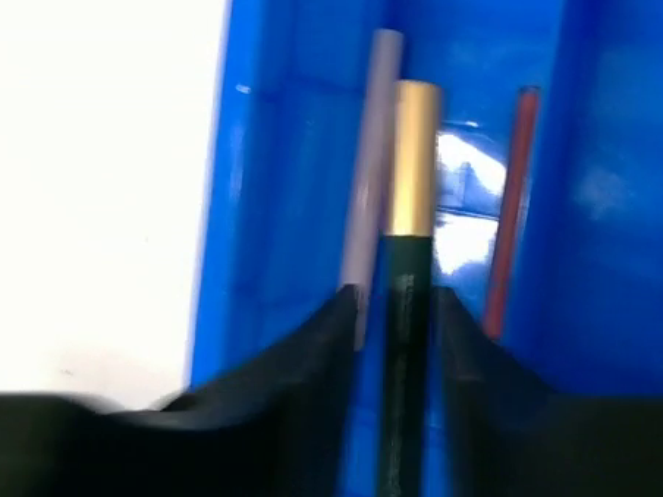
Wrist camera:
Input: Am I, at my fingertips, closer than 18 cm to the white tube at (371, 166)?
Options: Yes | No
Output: Yes
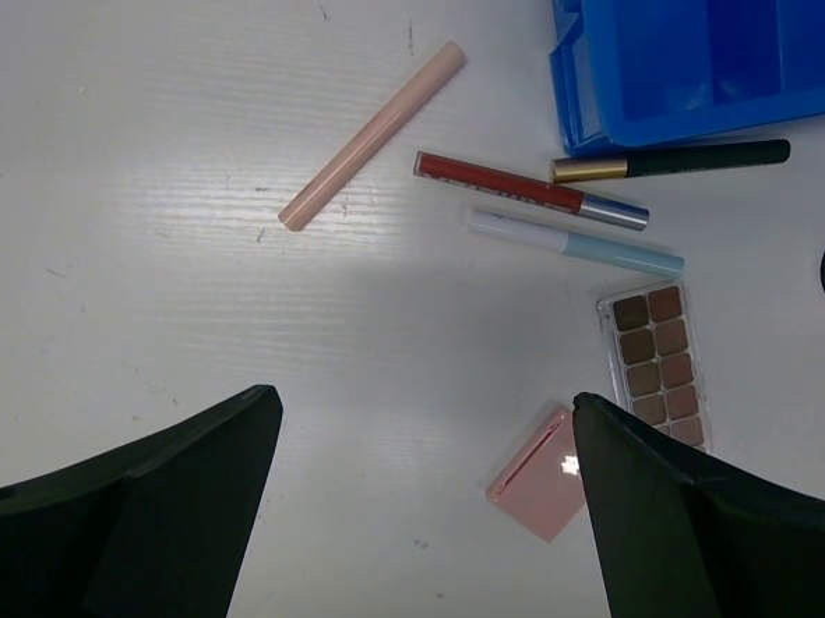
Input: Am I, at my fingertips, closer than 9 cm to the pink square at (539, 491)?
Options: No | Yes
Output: No
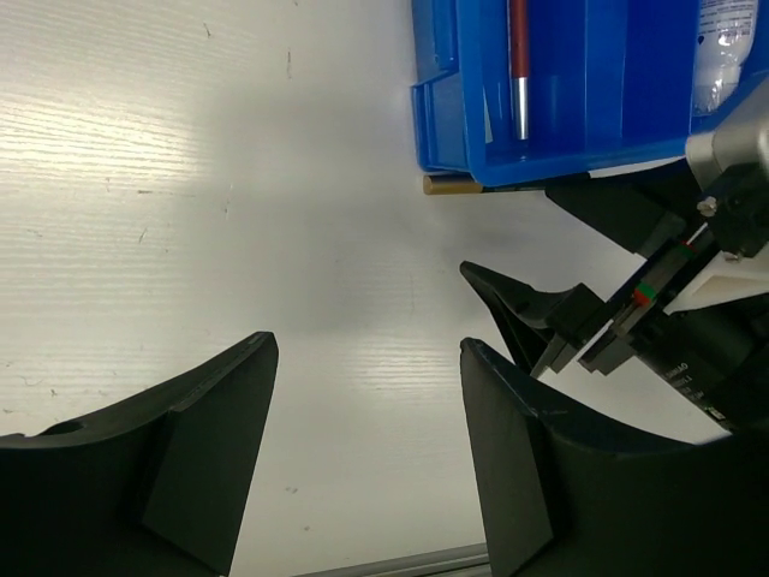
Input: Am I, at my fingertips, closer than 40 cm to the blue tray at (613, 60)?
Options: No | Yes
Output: Yes
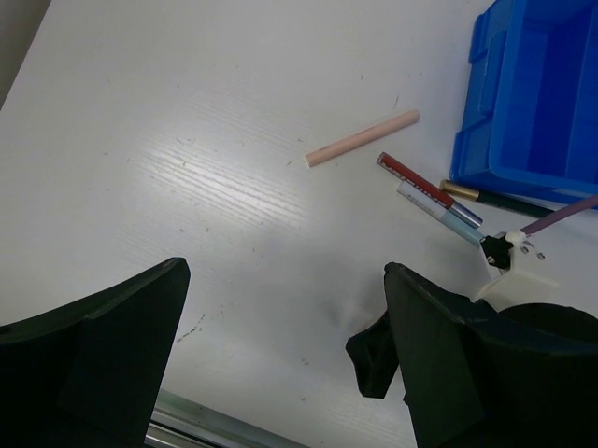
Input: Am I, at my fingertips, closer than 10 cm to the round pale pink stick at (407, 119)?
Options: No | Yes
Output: No
